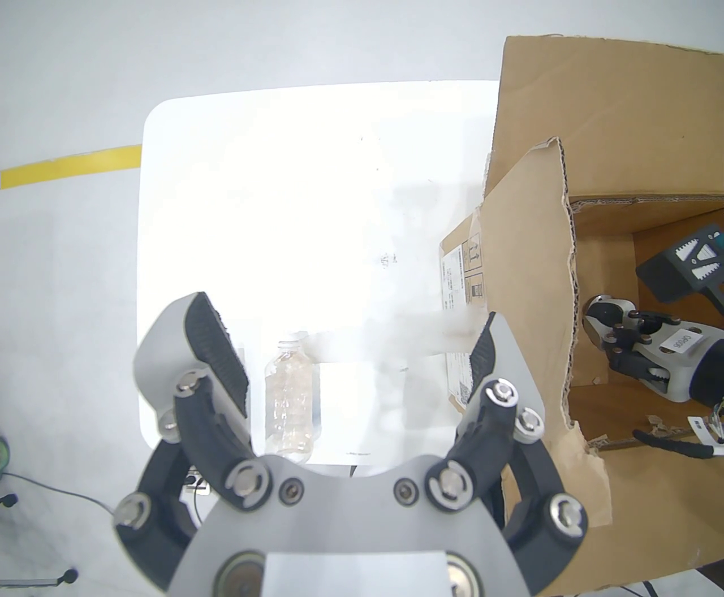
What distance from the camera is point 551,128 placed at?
0.21 meters

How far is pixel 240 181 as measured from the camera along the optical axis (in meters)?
0.43

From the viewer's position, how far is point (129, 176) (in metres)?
1.08

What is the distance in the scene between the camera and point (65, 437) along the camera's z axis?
107.5 centimetres

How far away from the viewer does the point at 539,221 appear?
15.5 centimetres

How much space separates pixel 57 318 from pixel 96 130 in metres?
0.83

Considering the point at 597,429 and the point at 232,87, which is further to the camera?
the point at 232,87

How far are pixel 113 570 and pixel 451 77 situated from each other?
100.37 inches

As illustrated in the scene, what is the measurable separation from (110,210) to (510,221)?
4.873 feet

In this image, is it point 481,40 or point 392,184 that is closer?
point 392,184

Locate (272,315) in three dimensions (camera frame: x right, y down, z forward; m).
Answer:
(-0.124, 0.022, 0.419)

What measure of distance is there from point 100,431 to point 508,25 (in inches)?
94.32

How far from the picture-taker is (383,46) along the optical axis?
3.356ft

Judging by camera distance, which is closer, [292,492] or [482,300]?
[292,492]

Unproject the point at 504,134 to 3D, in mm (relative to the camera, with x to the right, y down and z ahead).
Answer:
(124, -136, 213)

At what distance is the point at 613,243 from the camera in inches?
15.35

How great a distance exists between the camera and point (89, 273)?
1.08 metres

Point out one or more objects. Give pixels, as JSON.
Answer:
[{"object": "clear plastic bottle", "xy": [289, 406]}]
